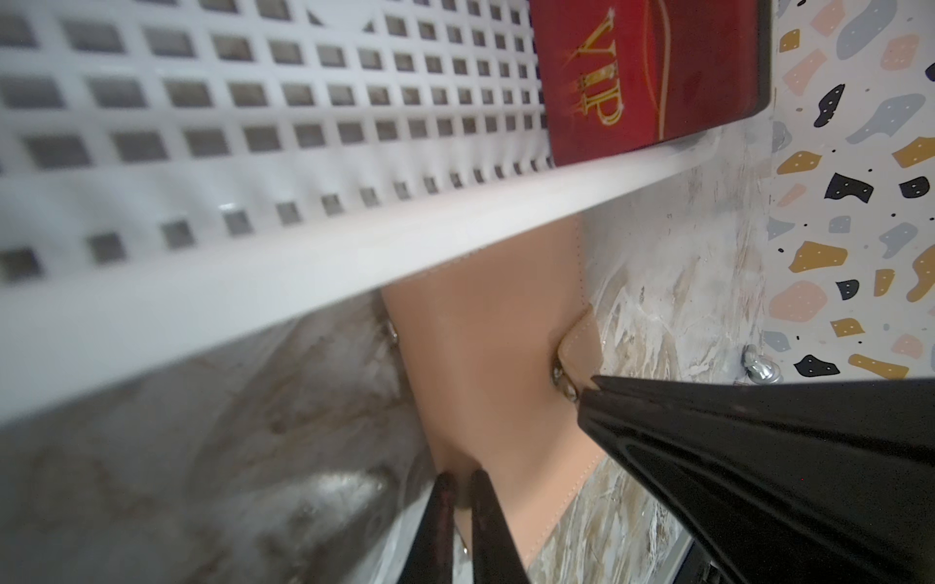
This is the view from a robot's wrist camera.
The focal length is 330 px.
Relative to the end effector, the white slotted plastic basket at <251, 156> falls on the left.
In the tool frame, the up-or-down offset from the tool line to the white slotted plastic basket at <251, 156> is 83 millimetres up.
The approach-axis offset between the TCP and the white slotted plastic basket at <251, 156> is 10 millimetres.
